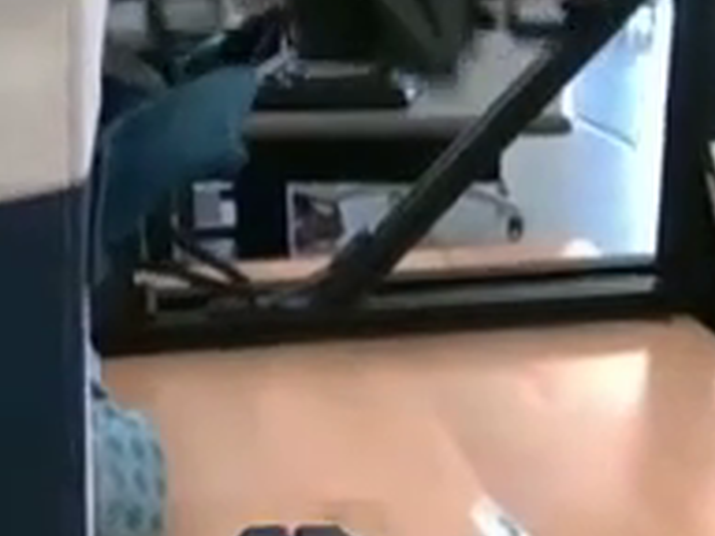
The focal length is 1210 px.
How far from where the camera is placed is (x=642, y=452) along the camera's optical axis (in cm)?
59.2

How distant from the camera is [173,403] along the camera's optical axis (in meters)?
0.649

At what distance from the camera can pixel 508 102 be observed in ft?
2.345

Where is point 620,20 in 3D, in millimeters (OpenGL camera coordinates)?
(141, 136, -712)

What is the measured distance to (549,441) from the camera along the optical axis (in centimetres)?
60.7

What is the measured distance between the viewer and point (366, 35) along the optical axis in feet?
1.505

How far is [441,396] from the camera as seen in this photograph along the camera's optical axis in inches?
25.94

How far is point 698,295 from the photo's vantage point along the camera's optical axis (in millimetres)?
763

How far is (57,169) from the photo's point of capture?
0.503ft

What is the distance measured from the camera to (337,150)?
3.297ft

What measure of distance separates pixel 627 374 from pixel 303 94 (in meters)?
0.442

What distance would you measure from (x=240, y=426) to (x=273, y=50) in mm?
219

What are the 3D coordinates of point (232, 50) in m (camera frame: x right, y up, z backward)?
(-0.051, 0.085, -0.477)

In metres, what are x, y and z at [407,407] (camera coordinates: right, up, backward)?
(0.024, -0.074, -0.643)
